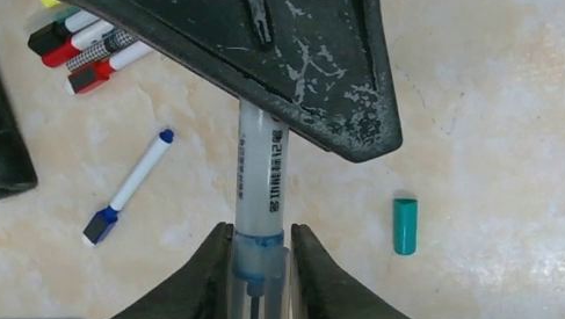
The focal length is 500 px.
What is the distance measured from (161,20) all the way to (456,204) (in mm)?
222

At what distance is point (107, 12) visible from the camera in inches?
3.38

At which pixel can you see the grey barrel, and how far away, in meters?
(262,168), 0.110 meters

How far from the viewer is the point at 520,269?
10.65 inches

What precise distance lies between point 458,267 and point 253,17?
22.9 centimetres

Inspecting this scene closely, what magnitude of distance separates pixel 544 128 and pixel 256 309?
198 millimetres

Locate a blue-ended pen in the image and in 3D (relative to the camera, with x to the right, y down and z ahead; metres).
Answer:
(133,185), at (-0.100, 0.017, 0.333)

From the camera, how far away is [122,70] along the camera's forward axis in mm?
326

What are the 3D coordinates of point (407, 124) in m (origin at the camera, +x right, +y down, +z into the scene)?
(0.067, -0.019, 0.274)

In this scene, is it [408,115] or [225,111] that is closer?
[408,115]

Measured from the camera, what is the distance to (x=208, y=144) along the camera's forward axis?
0.317m

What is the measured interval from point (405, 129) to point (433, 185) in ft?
0.112

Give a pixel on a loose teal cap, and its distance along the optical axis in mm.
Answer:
[404,226], 277 mm

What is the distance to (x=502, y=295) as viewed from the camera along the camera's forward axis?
0.276m

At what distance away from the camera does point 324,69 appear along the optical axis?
102 millimetres

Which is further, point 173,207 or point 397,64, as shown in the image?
point 173,207

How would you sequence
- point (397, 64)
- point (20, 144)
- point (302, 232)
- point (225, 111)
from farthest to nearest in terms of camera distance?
1. point (20, 144)
2. point (225, 111)
3. point (397, 64)
4. point (302, 232)

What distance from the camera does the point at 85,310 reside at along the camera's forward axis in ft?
1.251

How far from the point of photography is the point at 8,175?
0.359m

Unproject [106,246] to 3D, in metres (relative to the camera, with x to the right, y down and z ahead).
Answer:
(-0.130, 0.064, 0.361)
